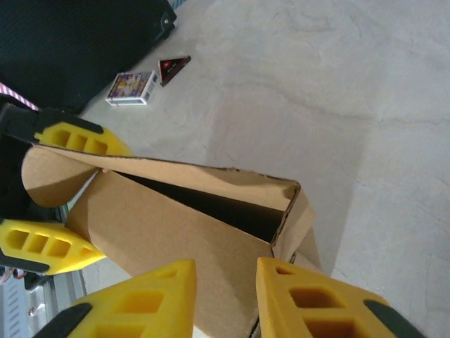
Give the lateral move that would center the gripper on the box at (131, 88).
left by 157 mm
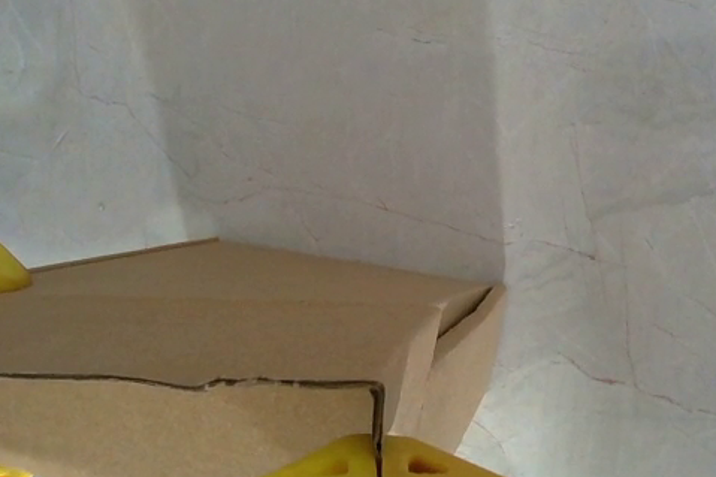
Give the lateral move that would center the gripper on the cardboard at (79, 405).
left by 74 mm
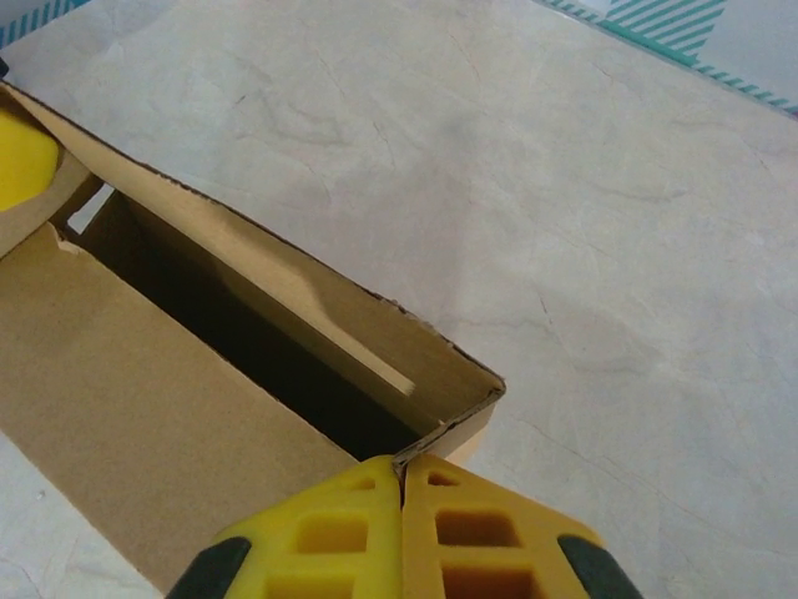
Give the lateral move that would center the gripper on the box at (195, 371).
left by 54 mm
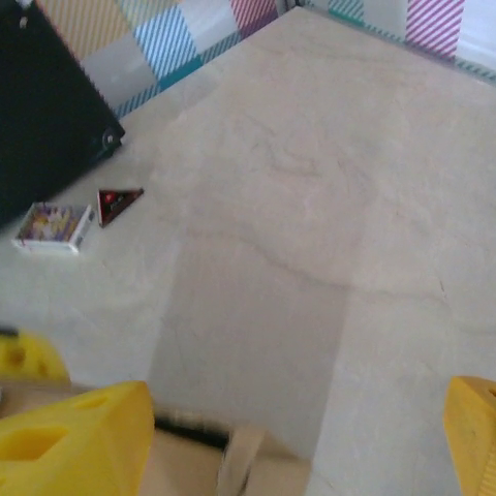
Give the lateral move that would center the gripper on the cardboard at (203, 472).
left by 40 mm
